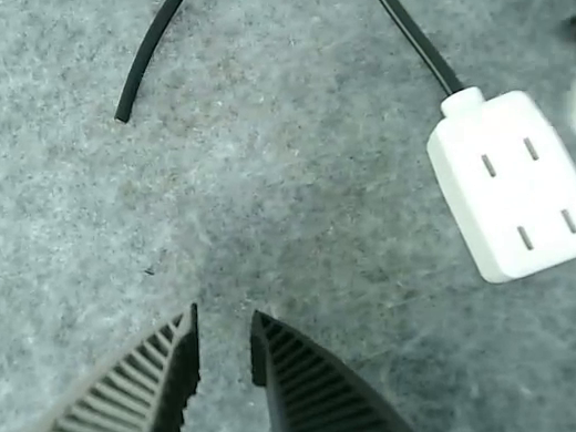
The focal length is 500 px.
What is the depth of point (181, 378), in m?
0.10
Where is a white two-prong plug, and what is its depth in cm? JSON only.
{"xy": [528, 216], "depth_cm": 12.2}
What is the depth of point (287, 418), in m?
0.08
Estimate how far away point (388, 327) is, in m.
0.14
